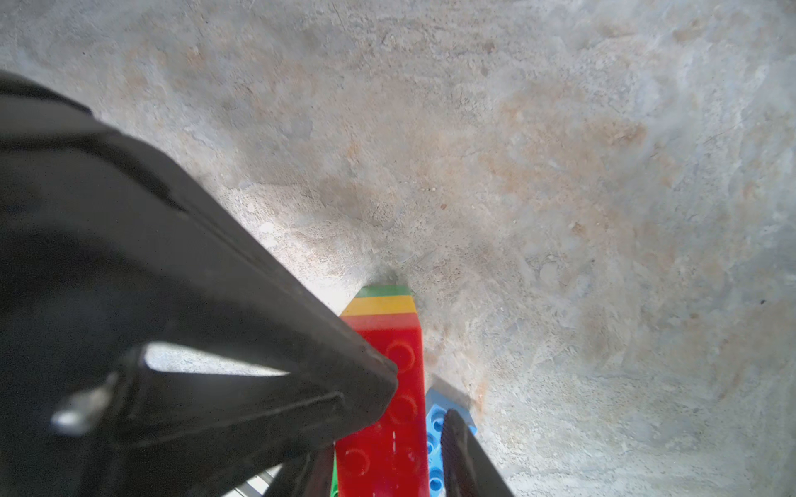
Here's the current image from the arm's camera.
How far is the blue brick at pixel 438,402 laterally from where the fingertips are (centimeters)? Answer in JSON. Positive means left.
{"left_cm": -3.1}

